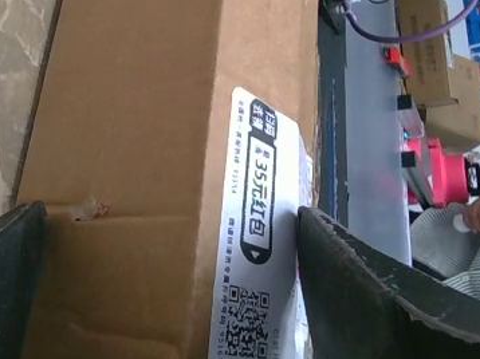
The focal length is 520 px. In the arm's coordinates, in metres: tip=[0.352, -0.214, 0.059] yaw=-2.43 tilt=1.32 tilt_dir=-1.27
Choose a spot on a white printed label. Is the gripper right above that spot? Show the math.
White printed label: at (256, 358)
Spot straight below the gripper: (168, 217)
Gap right in the image ≈ 0.001 m
Gap up in the image ≈ -0.035 m
Image right, in the arm's axes = (cos(yaw), sin(yaw)) = (cos(-2.43), sin(-2.43)) = (-0.757, -0.653)
Image up, in the arm's axes = (-sin(yaw), cos(yaw)) = (0.653, -0.757)
Move = gap right × image right + gap up × image up = 0.001 × (-0.757, -0.653) + (-0.035) × (0.653, -0.757) = (-0.024, 0.026) m
Goal = tip + move = (0.352, -0.214) + (-0.024, 0.026) = (0.328, -0.188) m
Length of the move = √((-0.024)² + 0.026²) = 0.035 m
Lined up (within 0.02 m)? 0.035 ≥ 0.02, so no
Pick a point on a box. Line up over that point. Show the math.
Box: at (176, 119)
Spot straight below the gripper: (168, 217)
Gap right in the image ≈ -0.014 m
Gap up in the image ≈ 0.024 m
Image right, in the arm's axes = (cos(yaw), sin(yaw)) = (cos(-2.43), sin(-2.43)) = (-0.757, -0.653)
Image up, in the arm's axes = (-sin(yaw), cos(yaw)) = (0.653, -0.757)
Move = gap right × image right + gap up × image up = -0.014 × (-0.757, -0.653) + 0.024 × (0.653, -0.757) = (0.026, -0.009) m
Goal = tip + move = (0.352, -0.214) + (0.026, -0.009) = (0.378, -0.223) m
Length of the move = √(0.026² + (-0.009)²) = 0.028 m
Lined up already (within 0.02 m)? 0.028 ≥ 0.02, so no
